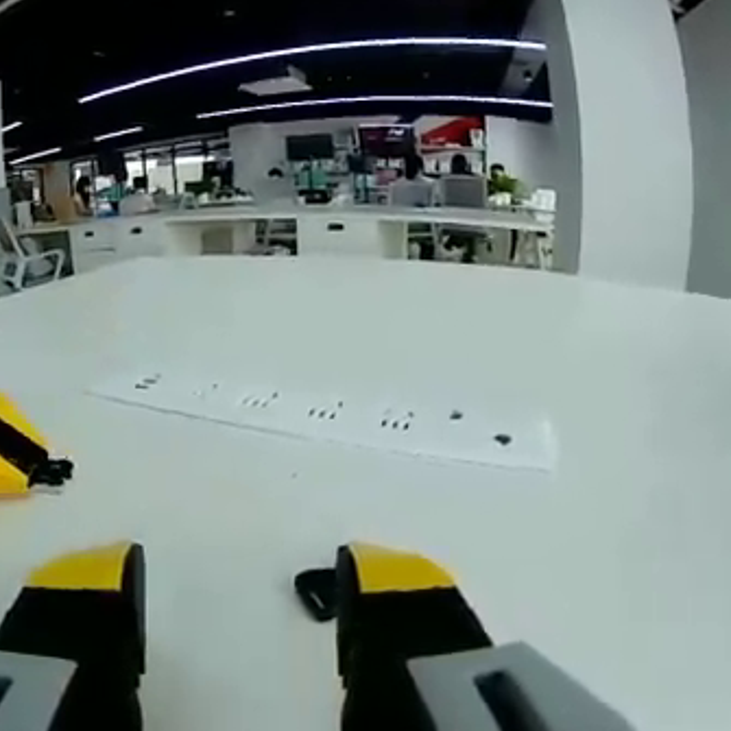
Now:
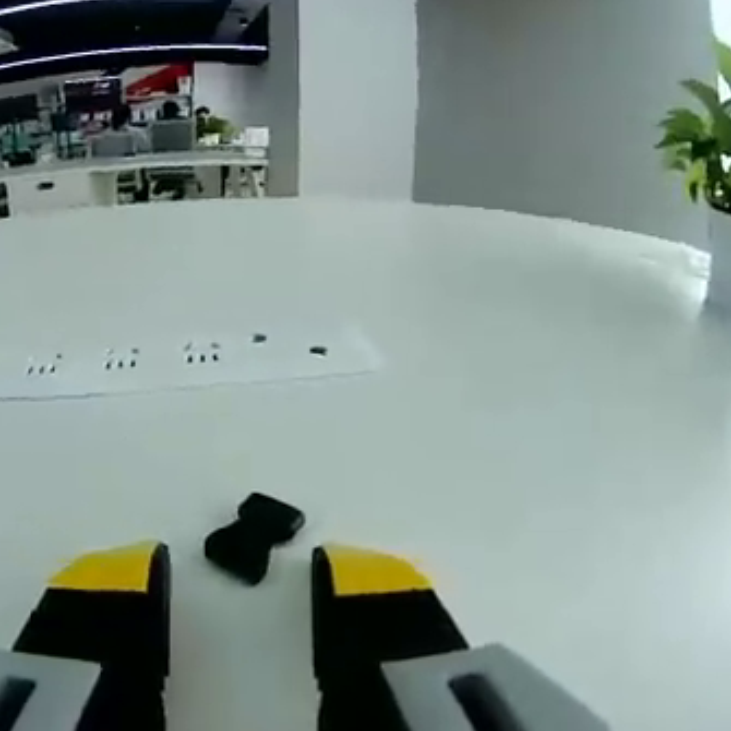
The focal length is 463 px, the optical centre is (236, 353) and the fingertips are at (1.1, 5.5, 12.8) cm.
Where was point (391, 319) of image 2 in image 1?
[593, 419]
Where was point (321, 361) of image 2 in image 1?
[503, 450]
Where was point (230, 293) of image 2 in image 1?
[446, 365]
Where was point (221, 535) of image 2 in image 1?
[311, 575]
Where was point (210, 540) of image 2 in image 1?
[299, 578]
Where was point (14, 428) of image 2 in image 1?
[208, 445]
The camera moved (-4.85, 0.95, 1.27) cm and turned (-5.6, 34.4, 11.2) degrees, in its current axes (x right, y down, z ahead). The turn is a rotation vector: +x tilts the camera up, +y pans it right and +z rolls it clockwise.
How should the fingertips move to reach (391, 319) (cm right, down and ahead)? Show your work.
Same point in image 1: (593, 419)
Lens distortion: too large to triangulate
Depth ~ 31.5 cm
Right of the camera ~ 11.0 cm
Down from the camera ~ -2.4 cm
Offset = (right, down, depth) - fingertips = (11.0, -2.4, 31.5) - (1.1, 5.5, 12.8) = (9.9, -7.9, 18.7) cm
Is that point where the fingertips would close? no
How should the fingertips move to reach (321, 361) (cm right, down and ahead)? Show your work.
Same point in image 1: (503, 450)
Lens distortion: too large to triangulate
Depth ~ 25.9 cm
Right of the camera = (x - centre x) * depth / focal length = (321 - 236) * 25.9 / 463 = 4.8 cm
Down from the camera = (y - centre y) * depth / focal length = (361 - 353) * 25.9 / 463 = 0.4 cm
Offset = (right, down, depth) - fingertips = (4.8, 0.4, 25.9) - (1.1, 5.5, 12.8) = (3.7, -5.1, 13.1) cm
Is that point where the fingertips would close? no
